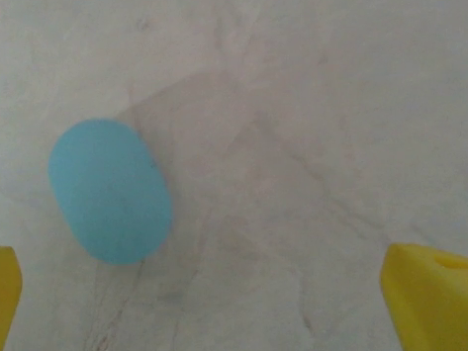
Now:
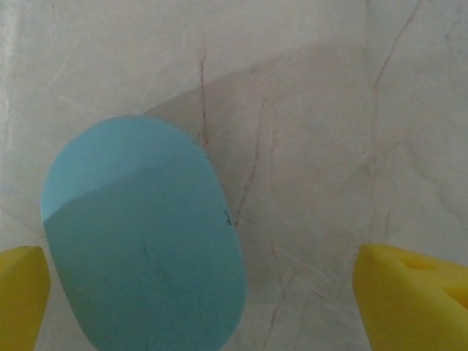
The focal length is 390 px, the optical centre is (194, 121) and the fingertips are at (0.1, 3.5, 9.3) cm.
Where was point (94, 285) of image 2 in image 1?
[83, 215]
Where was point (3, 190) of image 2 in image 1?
[17, 187]
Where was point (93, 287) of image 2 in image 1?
[82, 217]
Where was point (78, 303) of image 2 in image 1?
[77, 229]
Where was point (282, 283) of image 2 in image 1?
[201, 219]
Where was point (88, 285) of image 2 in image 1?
[79, 216]
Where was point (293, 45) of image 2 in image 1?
[182, 76]
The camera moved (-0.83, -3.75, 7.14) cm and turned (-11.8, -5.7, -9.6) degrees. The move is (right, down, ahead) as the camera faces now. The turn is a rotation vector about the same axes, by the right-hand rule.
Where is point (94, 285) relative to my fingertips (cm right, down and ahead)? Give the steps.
Same point in image 1: (83, 215)
Lens distortion: small
Without the rotation = (83, 215) rotated by (11.8, 5.7, 9.6) degrees = (119, 116)
Parallax in y = 116 - 285 = -169 px
Pixels from centre = 116 - 121 = -5 px
Depth = (focal length * move down - pixels from centre * move ahead) / parallax = (390 * (-3.75) - (-5) * 7.14) / (-169) = (-1462.5 - (-35.7)) / (-169) = -1426.8 / (-169) = 8.4 cm
Right of the camera = (x - centre x) * depth / focal length = (94 - 194) * 8.4 / 390 = -2.2 cm
Down from the camera = (y - centre y) * depth / focal length = (285 - 121) * 8.4 / 390 = 3.5 cm
From the fingertips = (right, down, depth) - fingertips = (-2.2, 3.5, 8.4) - (0.1, 3.5, 9.3) = (-2.3, 0.0, -0.9) cm
Would closing now pinch that exact spot? maybe
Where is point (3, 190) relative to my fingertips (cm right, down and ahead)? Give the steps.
Same point in image 1: (17, 187)
Lens distortion: small
Without the rotation = (17, 187) rotated by (11.8, 5.7, 9.6) degrees = (61, 80)
Parallax in y = 80 - 190 = -110 px
Pixels from centre = 80 - 121 = -41 px
Depth = (focal length * move down - pixels from centre * move ahead) / parallax = (390 * (-3.75) - (-41) * 7.14) / (-110) = (-1462.5 - (-292.74)) / (-110) = -1169.76 / (-110) = 10.6 cm
Right of the camera = (x - centre x) * depth / focal length = (3 - 194) * 10.6 / 390 = -5.2 cm
Down from the camera = (y - centre y) * depth / focal length = (190 - 121) * 10.6 / 390 = 1.9 cm
From the fingertips = (right, down, depth) - fingertips = (-5.2, 1.9, 10.6) - (0.1, 3.5, 9.3) = (-5.3, -1.6, 1.3) cm
Would closing now pinch that exact spot? no
